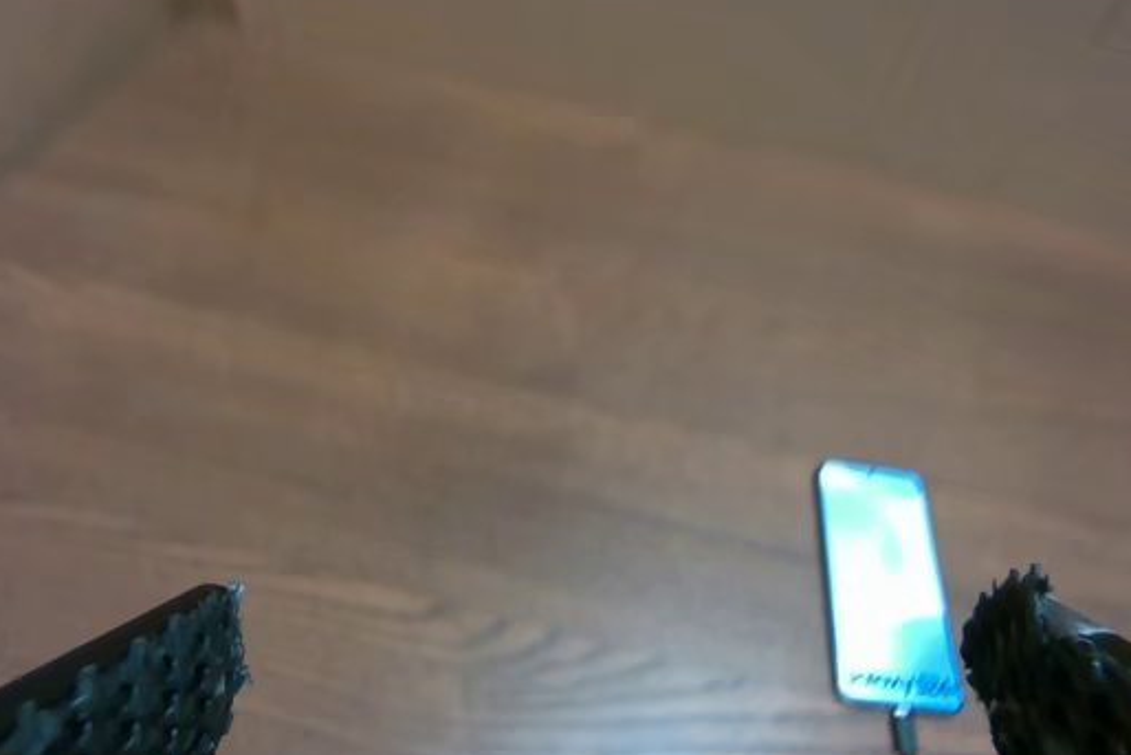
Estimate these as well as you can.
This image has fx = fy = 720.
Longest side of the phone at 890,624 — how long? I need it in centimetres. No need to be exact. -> 16 cm
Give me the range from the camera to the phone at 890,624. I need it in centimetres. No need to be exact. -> 44 cm
